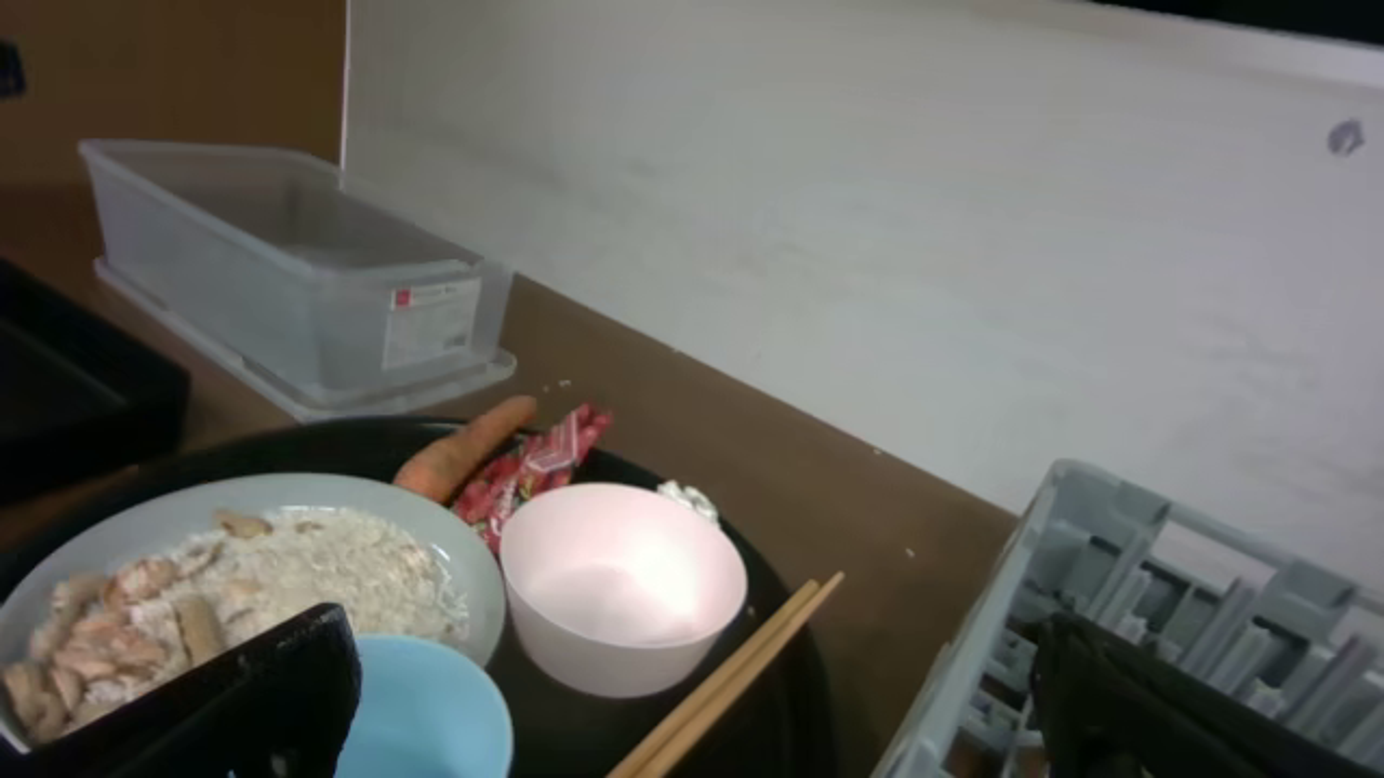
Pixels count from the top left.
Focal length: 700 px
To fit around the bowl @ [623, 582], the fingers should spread 4.6 inches.
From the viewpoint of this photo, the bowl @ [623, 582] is 15.3 inches away.
